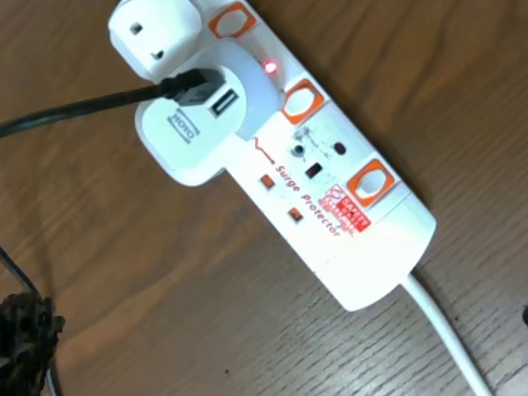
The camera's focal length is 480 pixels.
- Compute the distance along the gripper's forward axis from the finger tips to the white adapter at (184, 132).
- 133 mm
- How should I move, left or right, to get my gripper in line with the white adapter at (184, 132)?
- left
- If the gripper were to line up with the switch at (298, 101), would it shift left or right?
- right
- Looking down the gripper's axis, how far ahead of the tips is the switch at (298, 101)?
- 163 mm
